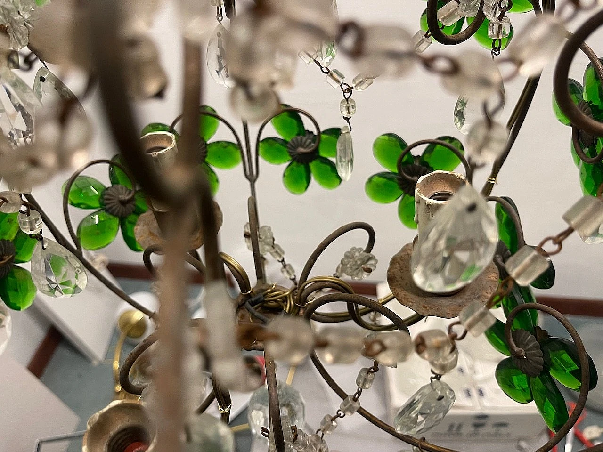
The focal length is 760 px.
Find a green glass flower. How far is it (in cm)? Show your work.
Pixel: (410, 170)
Edges: (371, 198), (452, 137)
Size in the image = √((452 - 371)² + (198 - 137)²) = 101 px
True size ≈ 6.9 cm
Depth = focal length · true size / size in the image = 760 · 6.9 / 101 = 51.9 cm
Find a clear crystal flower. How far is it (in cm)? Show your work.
Pixel: (357, 263)
Edges: (337, 266), (376, 261)
Size in the image = √((376 - 337)² + (266 - 261)²) = 39 px
True size ≈ 2.7 cm
Depth = focal length · true size / size in the image = 760 · 2.7 / 39 = 52.6 cm
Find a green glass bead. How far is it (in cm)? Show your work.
Pixel: (549, 400)
Edges: (538, 375), (560, 427)
Size in the image = √((560 - 538)² + (427 - 375)²) = 56 px
True size ≈ 2.9 cm
Depth = focal length · true size / size in the image = 760 · 2.9 / 56 = 39.4 cm
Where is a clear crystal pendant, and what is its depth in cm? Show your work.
Pixel: (455, 244)
Edges: (427, 291), (483, 198)
Size in the image = √((483 - 427)² + (291 - 198)²) = 109 px
True size ≈ 4.5 cm
Depth = focal length · true size / size in the image = 760 · 4.5 / 109 = 31.4 cm
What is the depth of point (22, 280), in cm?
47.2
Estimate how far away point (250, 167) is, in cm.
57.1
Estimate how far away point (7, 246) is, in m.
0.468
